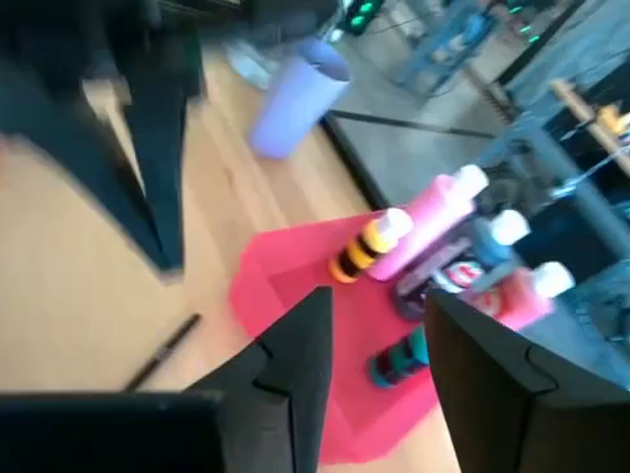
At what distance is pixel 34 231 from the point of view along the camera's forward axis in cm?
32.1

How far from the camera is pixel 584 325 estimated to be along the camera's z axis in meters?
2.614

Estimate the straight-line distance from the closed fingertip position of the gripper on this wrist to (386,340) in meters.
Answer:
0.353

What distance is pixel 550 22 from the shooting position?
14.058 ft

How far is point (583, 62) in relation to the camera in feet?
13.314

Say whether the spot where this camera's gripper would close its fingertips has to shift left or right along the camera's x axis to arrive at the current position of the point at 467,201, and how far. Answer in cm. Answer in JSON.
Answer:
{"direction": "right", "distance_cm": 13.2}

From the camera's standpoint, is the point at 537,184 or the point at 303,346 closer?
the point at 303,346

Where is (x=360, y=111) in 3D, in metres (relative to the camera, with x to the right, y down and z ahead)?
(0.303, -0.827, 2.790)

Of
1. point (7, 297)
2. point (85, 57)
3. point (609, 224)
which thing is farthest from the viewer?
point (609, 224)

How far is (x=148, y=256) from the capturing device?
0.172 meters

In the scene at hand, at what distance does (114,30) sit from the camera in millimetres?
144

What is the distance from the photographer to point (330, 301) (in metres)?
0.100

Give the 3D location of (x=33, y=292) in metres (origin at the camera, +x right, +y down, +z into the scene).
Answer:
(-0.188, 0.037, 0.297)

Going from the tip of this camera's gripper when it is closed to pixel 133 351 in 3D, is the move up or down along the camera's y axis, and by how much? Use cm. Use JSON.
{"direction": "down", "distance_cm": 6.3}

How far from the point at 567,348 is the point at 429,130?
179.3 cm

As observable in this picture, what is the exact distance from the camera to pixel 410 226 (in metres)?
0.407

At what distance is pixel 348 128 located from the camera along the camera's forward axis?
2.557m

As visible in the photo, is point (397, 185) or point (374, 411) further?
point (397, 185)

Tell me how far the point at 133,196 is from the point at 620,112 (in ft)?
10.362

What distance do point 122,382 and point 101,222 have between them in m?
0.131

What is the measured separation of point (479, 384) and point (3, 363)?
0.293m

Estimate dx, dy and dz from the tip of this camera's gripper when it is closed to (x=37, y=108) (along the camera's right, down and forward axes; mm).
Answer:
(-105, -58, 30)

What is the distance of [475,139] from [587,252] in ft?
5.176

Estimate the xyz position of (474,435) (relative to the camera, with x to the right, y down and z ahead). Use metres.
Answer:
(0.029, 0.036, 0.075)

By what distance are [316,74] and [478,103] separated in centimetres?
447.4

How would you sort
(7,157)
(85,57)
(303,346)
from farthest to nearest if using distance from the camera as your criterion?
(7,157), (85,57), (303,346)
